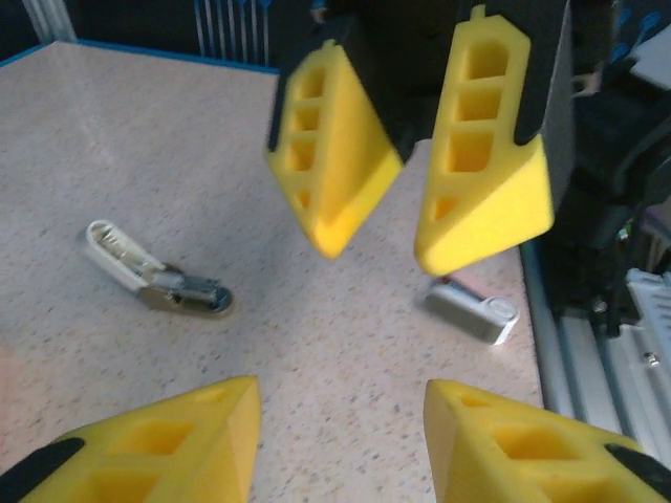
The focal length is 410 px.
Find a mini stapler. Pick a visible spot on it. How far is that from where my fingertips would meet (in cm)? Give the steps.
Where the fingertips would meet: at (340, 400), depth ≈ 9.3 cm
Mini stapler: at (157, 278), depth ≈ 29.5 cm
Forward = object depth - fingertip depth = 29.5 - 9.3 = 20.2 cm
Right of the fingertips ≈ -13.0 cm
Down from the fingertips ≈ -1.4 cm
Distance = √(forward² + right² + down²) = √(20.2² + (-13.0)² + (-1.4)²) = 24.1 cm
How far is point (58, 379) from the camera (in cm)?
26.2
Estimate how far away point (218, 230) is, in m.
0.372
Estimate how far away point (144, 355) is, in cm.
27.8
